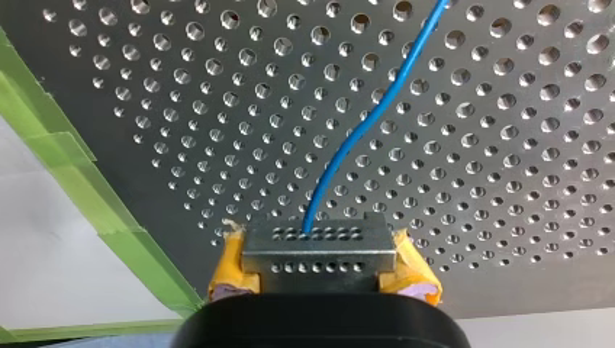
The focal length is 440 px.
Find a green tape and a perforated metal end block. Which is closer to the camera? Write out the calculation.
Green tape: at (32, 113), depth: about 27.2 cm
Perforated metal end block: at (329, 260), depth: about 10.6 cm
Depths: 10.6 < 27.2
Closer to the camera: perforated metal end block
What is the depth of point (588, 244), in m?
0.287
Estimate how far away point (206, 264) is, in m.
0.357
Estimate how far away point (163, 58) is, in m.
0.235
